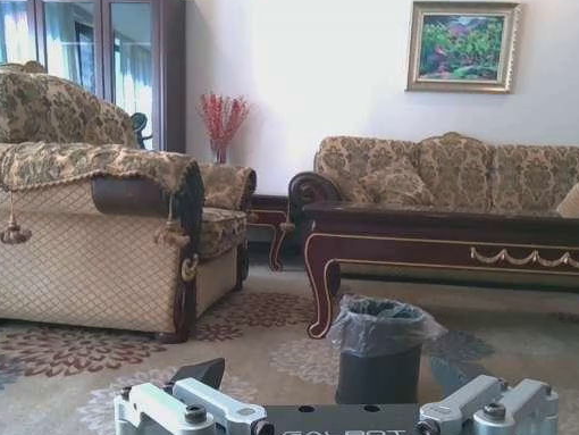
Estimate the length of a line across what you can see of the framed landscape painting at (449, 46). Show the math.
Actual span ≈ 76.4 cm
Edges: (410, 45), (514, 48)
Apparent span = √((514 - 410)² + (48 - 45)²) = 104 px
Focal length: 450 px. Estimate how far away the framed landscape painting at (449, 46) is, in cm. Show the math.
Depth = focal length · actual span / apparent span = 450 · 76.4 / 104 = 330.6 cm
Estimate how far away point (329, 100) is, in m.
3.49
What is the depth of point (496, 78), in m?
3.33
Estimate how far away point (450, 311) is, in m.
2.17
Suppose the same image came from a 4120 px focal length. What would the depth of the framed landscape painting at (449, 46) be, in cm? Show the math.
Depth = focal length · actual span / apparent span = 4120 · 76.4 / 104 = 3026.6 cm
